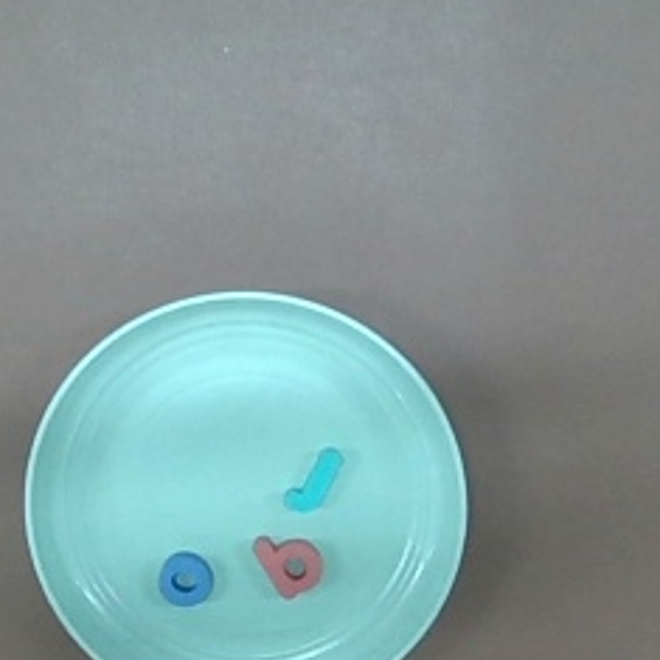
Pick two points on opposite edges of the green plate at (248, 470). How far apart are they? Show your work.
Physical size: about 19.7 cm
Edge pixels: (26, 505), (464, 505)
Size in pixels = 464 - 26 = 438 px
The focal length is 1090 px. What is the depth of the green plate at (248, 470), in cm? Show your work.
Distance = focal length * physical size / size in pixels = 1090 * 19.7 / 438 = 49.0 cm
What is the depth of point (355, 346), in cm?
48.1
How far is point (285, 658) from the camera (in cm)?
52.0
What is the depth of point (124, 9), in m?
0.465
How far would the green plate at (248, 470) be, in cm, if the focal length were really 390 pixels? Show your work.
Distance = focal length * physical size / size in pixels = 390 * 19.7 / 438 = 17.5 cm
